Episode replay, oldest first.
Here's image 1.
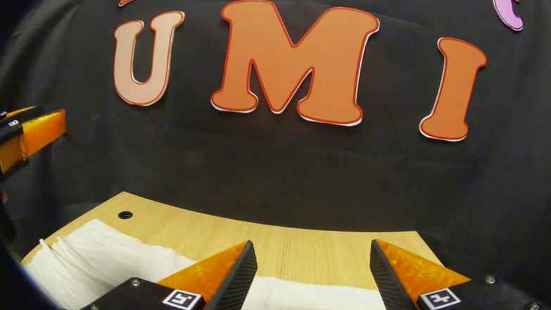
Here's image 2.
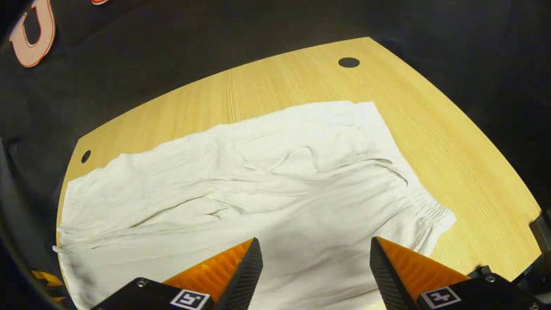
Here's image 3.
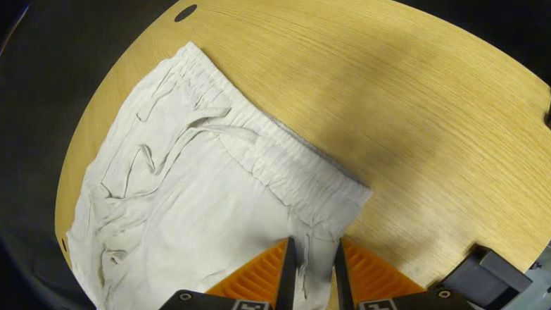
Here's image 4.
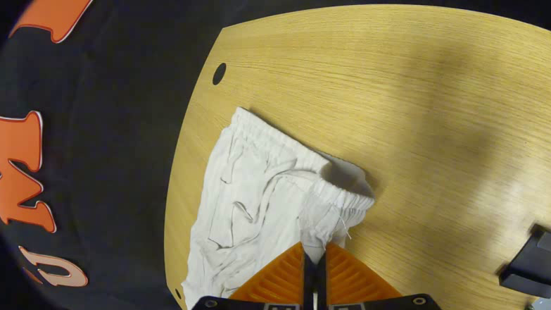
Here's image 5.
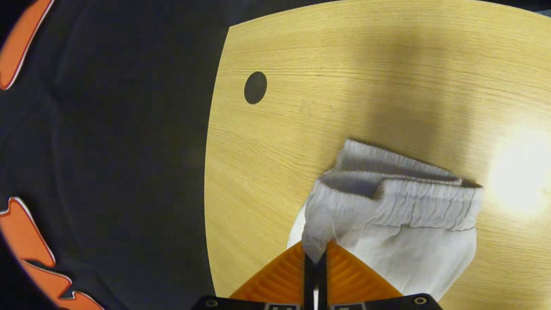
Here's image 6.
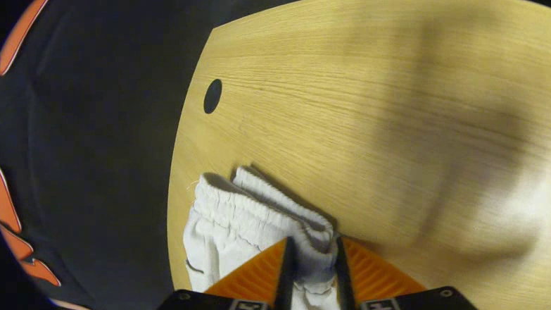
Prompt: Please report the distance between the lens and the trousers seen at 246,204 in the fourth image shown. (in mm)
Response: 301mm

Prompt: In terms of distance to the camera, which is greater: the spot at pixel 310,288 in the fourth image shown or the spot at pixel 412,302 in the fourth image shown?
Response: the spot at pixel 310,288 in the fourth image shown

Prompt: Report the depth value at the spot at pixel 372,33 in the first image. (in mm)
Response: 448mm

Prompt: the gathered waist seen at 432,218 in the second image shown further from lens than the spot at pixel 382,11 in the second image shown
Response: nope

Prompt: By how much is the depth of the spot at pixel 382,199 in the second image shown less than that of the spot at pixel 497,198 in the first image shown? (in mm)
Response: 174mm

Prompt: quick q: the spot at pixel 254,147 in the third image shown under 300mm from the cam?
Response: yep

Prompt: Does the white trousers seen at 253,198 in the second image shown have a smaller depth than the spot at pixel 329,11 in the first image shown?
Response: yep

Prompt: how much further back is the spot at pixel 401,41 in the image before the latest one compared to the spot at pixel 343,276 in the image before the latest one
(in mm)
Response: 90mm

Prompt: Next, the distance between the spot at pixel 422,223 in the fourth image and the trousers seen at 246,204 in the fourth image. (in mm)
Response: 220mm

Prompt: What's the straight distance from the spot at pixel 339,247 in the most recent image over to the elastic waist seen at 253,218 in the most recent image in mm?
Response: 74mm

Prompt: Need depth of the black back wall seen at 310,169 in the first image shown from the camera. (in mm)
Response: 612mm

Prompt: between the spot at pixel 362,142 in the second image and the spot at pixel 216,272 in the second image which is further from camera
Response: the spot at pixel 362,142 in the second image

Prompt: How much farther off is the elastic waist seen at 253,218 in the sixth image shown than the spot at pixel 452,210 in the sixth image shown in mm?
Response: 76mm

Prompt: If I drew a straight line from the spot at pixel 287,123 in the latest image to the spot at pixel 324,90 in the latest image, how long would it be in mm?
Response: 49mm

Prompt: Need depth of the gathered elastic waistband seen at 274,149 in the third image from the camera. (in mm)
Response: 174mm

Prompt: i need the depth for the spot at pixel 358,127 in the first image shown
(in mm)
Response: 549mm

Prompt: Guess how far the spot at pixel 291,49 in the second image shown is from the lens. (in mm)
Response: 592mm

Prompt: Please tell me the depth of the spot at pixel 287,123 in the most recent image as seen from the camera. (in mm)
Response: 201mm

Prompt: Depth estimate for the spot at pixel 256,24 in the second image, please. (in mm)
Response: 497mm

